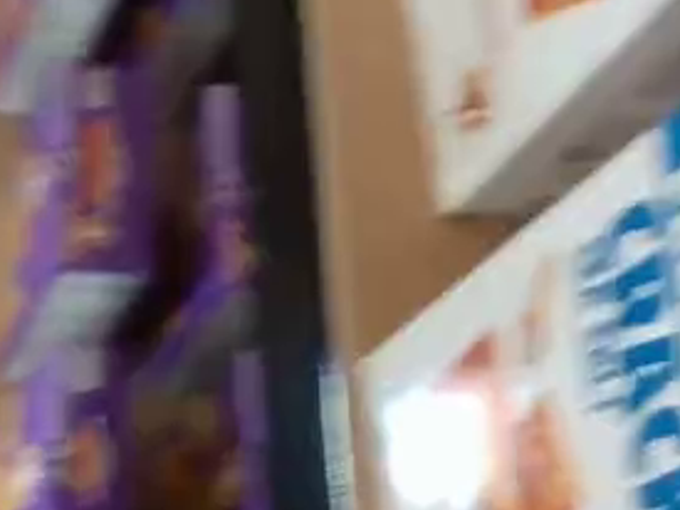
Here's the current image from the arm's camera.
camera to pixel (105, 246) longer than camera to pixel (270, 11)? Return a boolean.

True

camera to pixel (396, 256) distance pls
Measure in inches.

15.9

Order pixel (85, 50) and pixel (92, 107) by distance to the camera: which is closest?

pixel (92, 107)

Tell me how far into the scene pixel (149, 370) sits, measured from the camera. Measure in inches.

40.9

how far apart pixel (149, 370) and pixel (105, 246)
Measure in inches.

7.3

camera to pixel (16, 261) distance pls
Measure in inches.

38.0

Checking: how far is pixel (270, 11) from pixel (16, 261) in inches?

21.5

